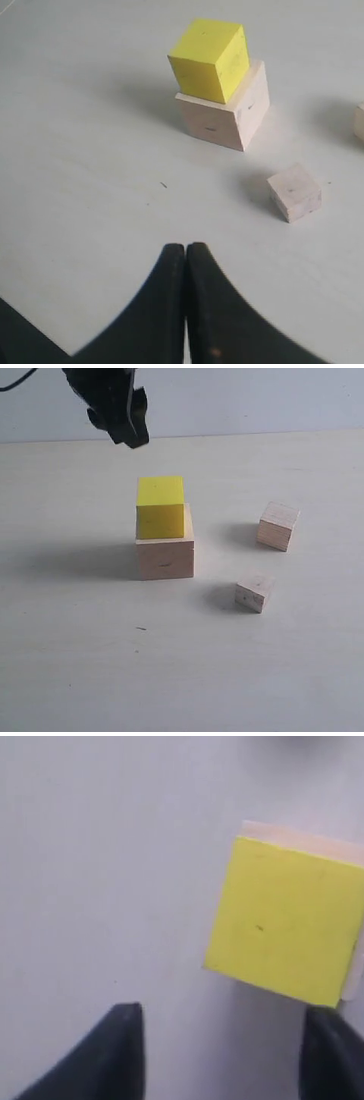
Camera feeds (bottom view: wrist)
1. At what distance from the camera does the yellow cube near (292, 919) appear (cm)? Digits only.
21.0
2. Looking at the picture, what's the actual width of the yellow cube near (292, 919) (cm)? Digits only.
5.7
